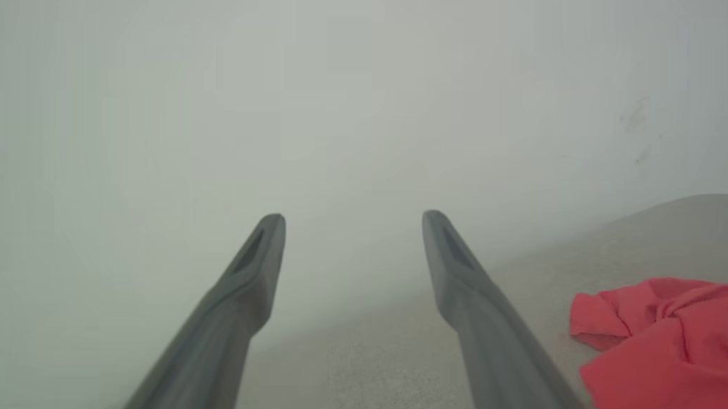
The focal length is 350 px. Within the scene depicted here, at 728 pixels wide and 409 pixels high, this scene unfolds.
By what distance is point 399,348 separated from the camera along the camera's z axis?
38.8 centimetres

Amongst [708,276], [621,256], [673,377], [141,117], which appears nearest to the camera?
[673,377]

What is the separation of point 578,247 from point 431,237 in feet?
1.686

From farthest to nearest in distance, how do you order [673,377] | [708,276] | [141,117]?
[141,117] > [708,276] > [673,377]

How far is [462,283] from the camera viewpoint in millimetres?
77

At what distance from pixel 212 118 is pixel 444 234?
20.74 inches

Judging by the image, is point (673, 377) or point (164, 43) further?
point (164, 43)

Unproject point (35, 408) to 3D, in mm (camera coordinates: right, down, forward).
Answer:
(-563, 351, 575)

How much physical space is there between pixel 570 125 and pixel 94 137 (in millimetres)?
820

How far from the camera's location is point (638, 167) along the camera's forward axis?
0.729 meters

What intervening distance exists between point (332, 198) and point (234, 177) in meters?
0.161

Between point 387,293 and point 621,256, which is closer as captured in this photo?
point 621,256

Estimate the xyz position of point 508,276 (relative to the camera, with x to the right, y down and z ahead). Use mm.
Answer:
(199, 100, 478)

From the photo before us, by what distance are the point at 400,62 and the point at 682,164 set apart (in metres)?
0.708

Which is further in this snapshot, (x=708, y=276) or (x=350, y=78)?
(x=350, y=78)

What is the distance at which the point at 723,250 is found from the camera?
1.356ft

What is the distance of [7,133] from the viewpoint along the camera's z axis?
47.7 centimetres

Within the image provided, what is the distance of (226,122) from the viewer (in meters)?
0.538

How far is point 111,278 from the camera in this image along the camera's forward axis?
1.815 feet

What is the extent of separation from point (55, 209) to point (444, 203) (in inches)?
24.58

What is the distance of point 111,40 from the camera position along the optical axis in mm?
482

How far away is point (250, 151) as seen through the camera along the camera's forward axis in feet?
1.821

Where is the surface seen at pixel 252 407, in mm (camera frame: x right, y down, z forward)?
(-114, 208, 356)
